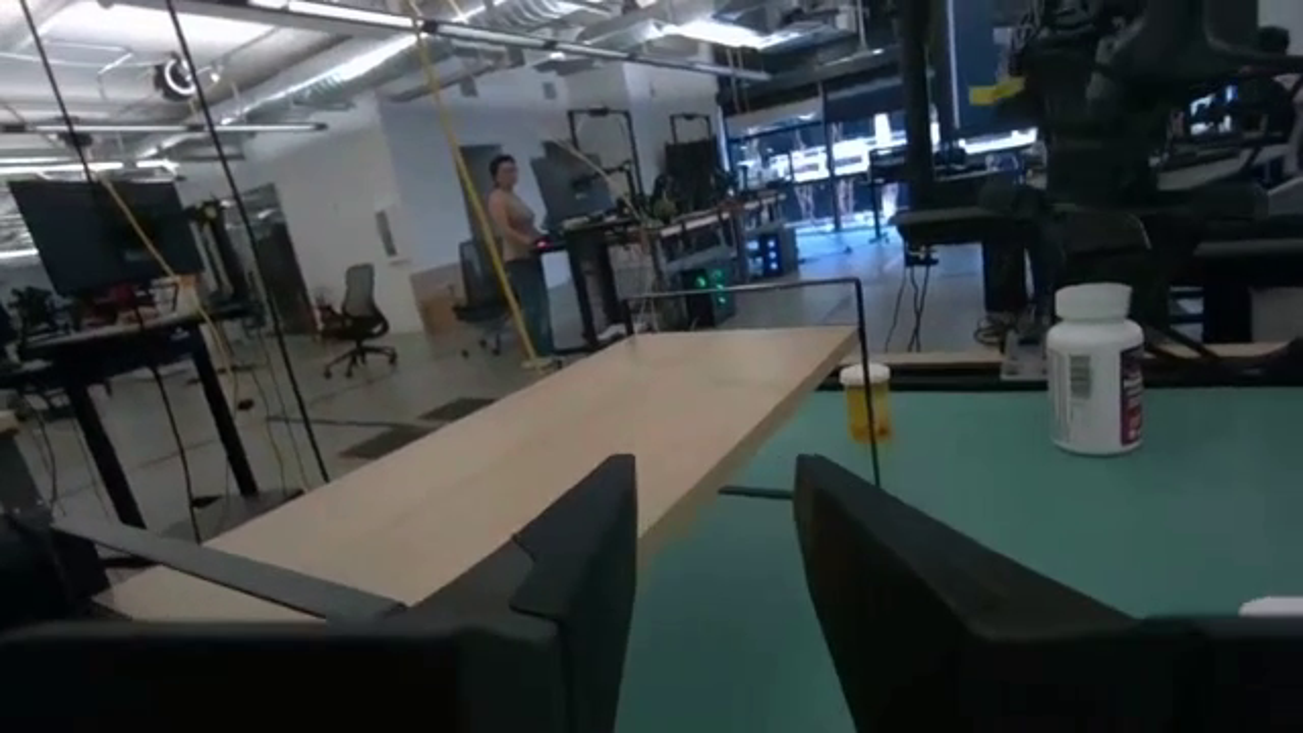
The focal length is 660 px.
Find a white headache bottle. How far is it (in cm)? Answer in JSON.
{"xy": [1092, 339], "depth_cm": 50.8}
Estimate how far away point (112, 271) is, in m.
2.343
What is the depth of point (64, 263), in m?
2.191
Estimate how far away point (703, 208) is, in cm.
437.0
